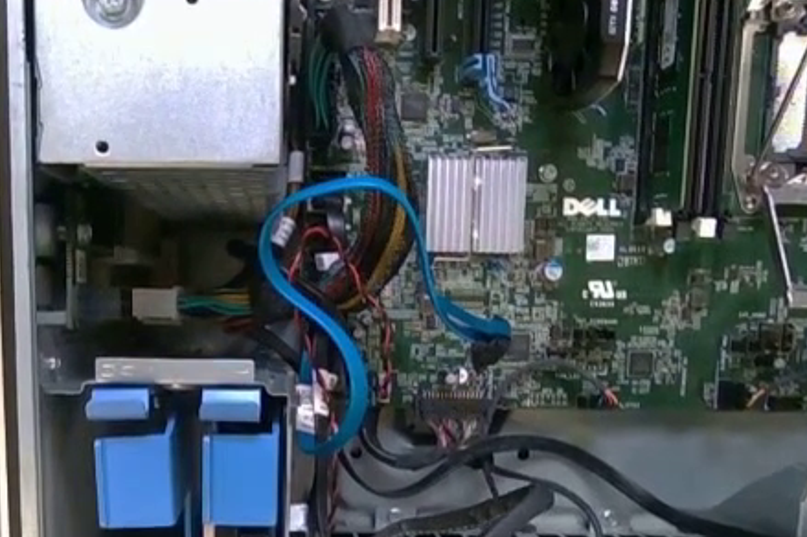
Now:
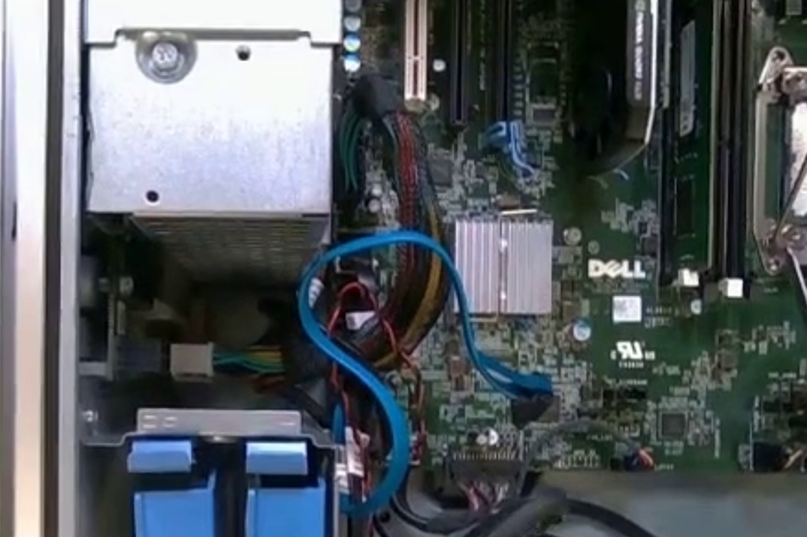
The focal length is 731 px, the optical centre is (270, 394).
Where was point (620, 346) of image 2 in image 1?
[592, 285]
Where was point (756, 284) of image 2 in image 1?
[730, 223]
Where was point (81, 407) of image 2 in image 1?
[43, 355]
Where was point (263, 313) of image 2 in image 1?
[232, 255]
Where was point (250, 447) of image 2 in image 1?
[206, 395]
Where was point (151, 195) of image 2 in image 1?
[101, 146]
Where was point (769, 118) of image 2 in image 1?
[755, 48]
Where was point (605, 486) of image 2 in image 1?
[572, 424]
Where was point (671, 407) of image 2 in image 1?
[640, 346]
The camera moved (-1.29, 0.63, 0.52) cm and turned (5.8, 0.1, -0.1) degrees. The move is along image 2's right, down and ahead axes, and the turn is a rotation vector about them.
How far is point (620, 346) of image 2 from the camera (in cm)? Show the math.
Match in image 1: (592, 285)
Lens distortion: small
Corrected for the turn = (592, 285) rotated by (-5.8, -0.1, 0.1) degrees = (587, 360)
Parallax in x = 587 − 620 = -33 px
Pixels from centre = 587 − 270 = 317 px
Depth = (focal length × move right − pixels from centre × move ahead) / parallax = (731 × (-1.29) − 317 × 0.52) / (-33) = (-942.99 − 164.84) / (-33) = -1107.83 / (-33) = 33.6 cm
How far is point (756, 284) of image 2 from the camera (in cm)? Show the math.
Match in image 1: (730, 223)
Lens distortion: small
Corrected for the turn = (730, 223) rotated by (-5.8, -0.1, 0.1) degrees = (720, 300)
Parallax in x = 720 − 756 = -36 px
Pixels from centre = 720 − 270 = 450 px
Depth = (focal length × move right − pixels from centre × move ahead) / parallax = (731 × (-1.29) − 450 × 0.52) / (-36) = (-942.99 − 234) / (-36) = -1176.99 / (-36) = 32.7 cm
